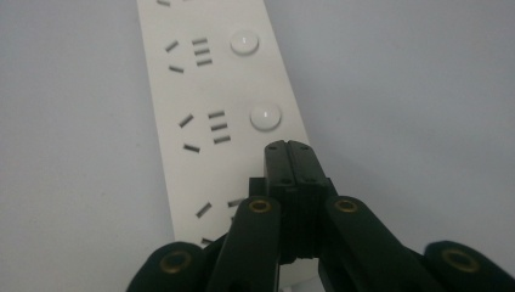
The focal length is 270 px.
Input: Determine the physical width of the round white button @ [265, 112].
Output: I'd estimate 1.4 cm.
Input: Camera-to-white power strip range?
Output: 12.3 cm or so.
